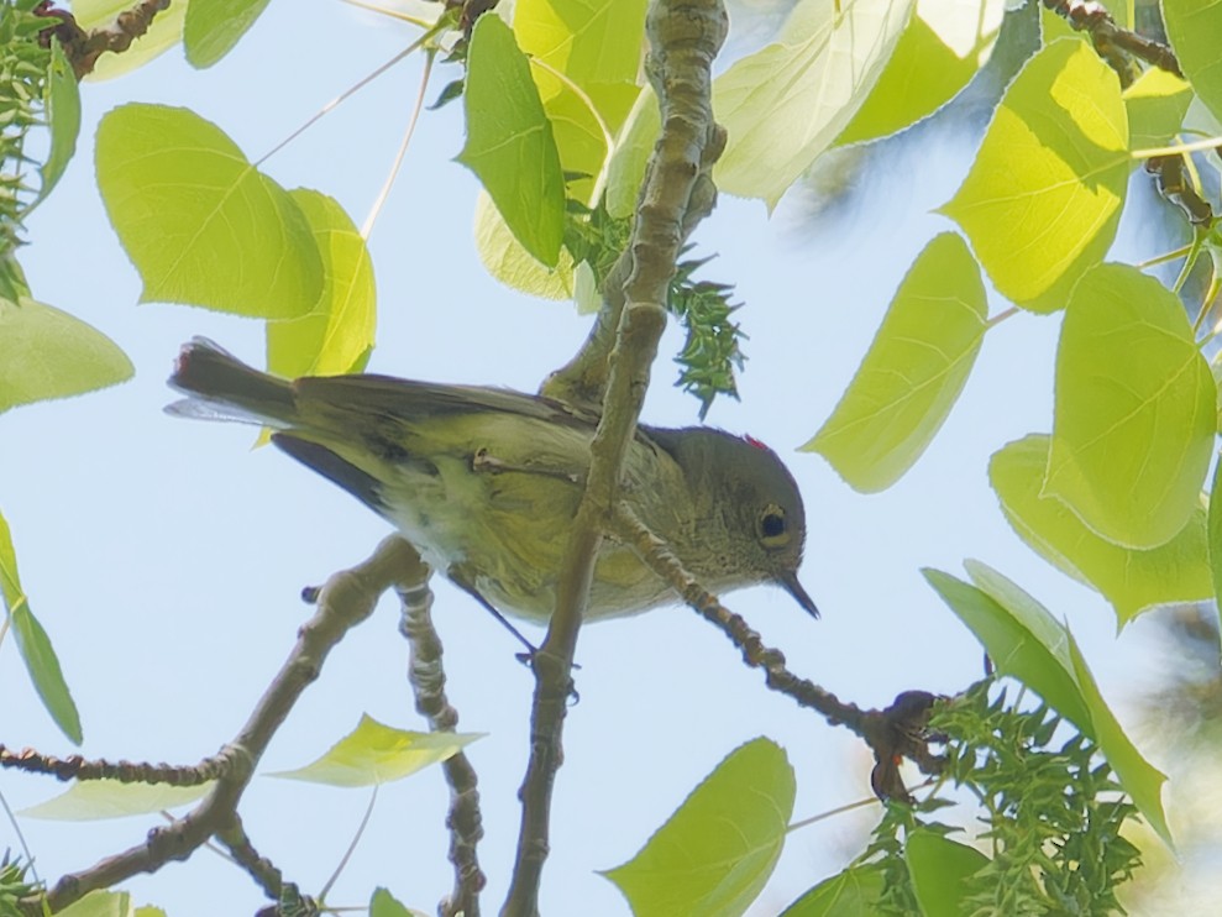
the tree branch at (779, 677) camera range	28.7cm
